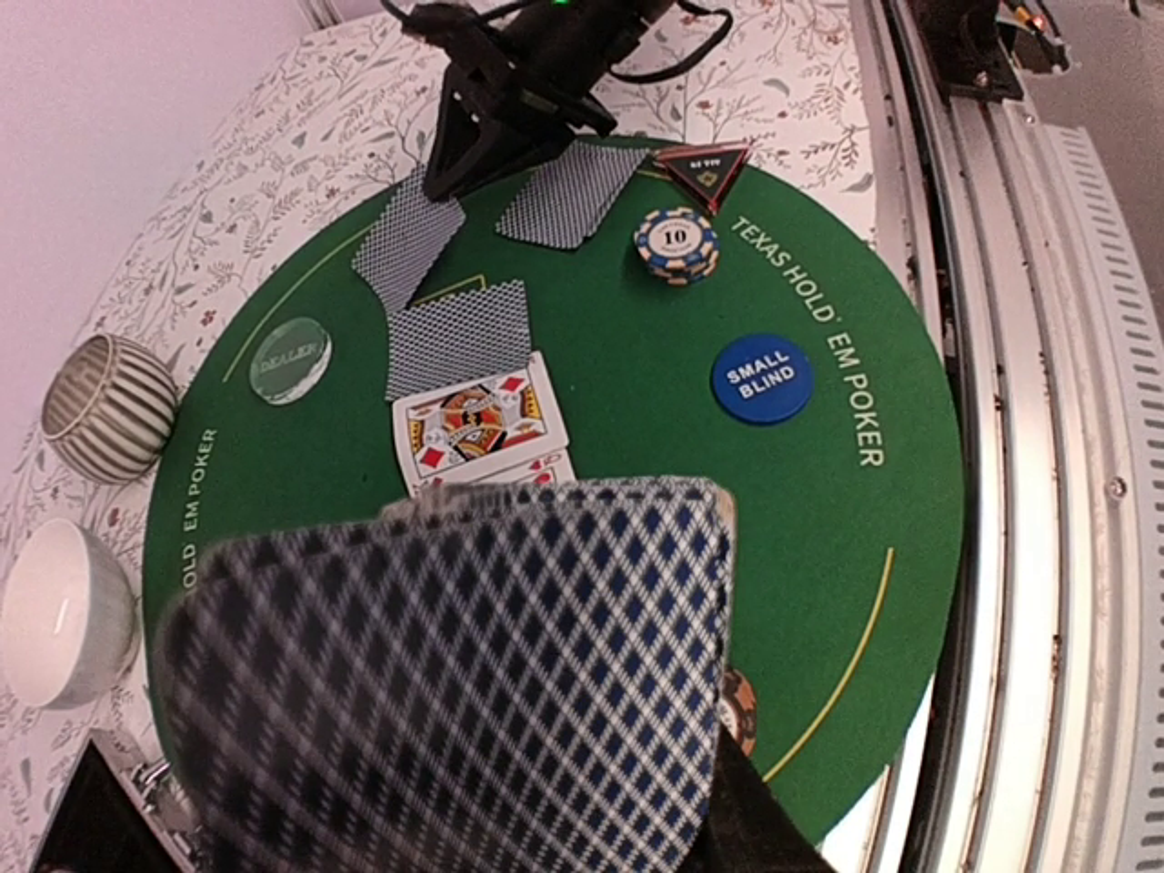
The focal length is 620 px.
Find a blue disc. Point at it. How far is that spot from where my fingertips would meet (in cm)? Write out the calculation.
Where the fingertips would meet: at (579, 740), depth ~ 9.4 cm
Blue disc: at (761, 377), depth ~ 28.1 cm
Ahead = object depth - fingertip depth = 28.1 - 9.4 = 18.7 cm
Right of the fingertips ~ 8.6 cm
Down from the fingertips ~ -7.5 cm
Distance = sqrt(ahead**2 + right**2 + down**2) = sqrt(18.7**2 + 8.6**2 + (-7.5)**2) = 21.9 cm
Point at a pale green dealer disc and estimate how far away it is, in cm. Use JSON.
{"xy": [293, 359], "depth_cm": 36.0}
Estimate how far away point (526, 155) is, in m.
0.309
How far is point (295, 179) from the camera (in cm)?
48.4
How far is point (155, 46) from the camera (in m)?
0.498
